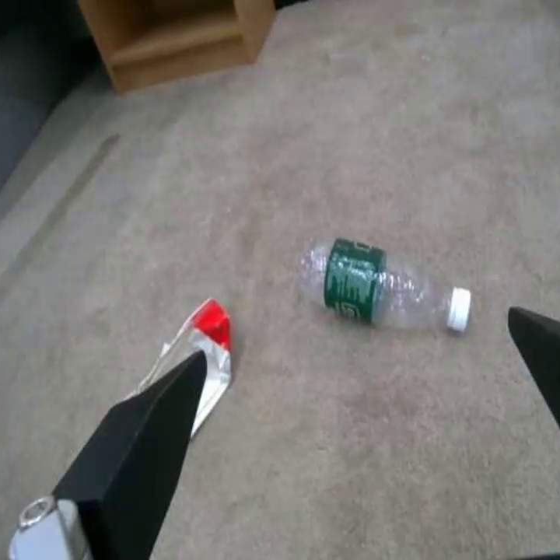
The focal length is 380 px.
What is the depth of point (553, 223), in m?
0.442
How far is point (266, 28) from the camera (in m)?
1.027
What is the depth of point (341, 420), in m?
0.354
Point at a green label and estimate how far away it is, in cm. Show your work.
Position in the image: (356, 263)
Edge pixels: (326, 273), (378, 286)
Size in the image = √((378 - 326)² + (286 - 273)²) = 54 px
Real size ≈ 5.2 cm
Depth = focal length · real size / size in the image = 380 · 5.2 / 54 = 36.6 cm
